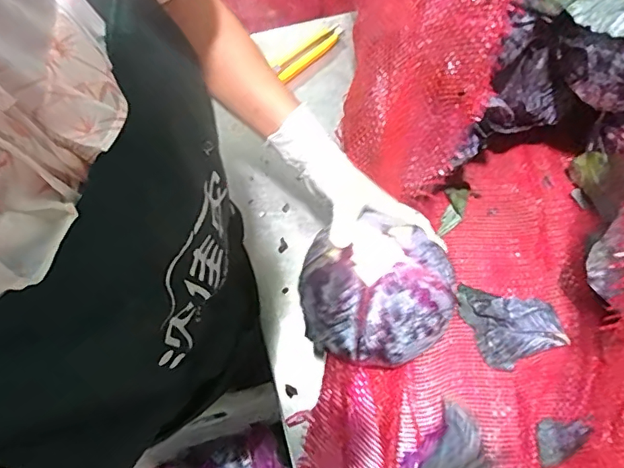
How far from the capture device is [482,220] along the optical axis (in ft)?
1.920

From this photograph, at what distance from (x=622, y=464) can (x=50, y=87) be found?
1.431 feet

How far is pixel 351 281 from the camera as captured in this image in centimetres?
41.0

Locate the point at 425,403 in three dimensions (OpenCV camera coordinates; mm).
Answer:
(112, 167, 496)

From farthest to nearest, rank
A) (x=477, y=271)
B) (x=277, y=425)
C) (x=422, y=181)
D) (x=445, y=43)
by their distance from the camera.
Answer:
1. (x=277, y=425)
2. (x=477, y=271)
3. (x=422, y=181)
4. (x=445, y=43)

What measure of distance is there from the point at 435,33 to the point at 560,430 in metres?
0.397

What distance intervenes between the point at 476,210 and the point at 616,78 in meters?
0.195

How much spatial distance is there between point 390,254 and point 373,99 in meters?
0.178

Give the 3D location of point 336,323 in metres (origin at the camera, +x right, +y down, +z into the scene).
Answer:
(0.021, 0.073, 0.414)

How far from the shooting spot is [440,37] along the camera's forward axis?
0.460m

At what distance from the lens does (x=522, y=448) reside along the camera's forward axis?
0.470m

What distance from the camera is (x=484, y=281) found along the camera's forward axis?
1.819 ft

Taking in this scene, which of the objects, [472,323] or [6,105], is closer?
[6,105]

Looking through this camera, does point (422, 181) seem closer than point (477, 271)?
Yes

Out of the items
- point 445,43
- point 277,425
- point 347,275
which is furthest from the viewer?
point 277,425

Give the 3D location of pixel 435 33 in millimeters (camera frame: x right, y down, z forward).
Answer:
(113, -184, 461)

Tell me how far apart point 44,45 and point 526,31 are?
16.34 inches

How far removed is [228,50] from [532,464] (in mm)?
469

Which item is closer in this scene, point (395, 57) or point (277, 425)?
point (395, 57)

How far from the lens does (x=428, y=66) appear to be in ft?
1.545

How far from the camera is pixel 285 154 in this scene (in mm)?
486

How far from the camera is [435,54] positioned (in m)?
0.465

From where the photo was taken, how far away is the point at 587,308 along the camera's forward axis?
53.5cm
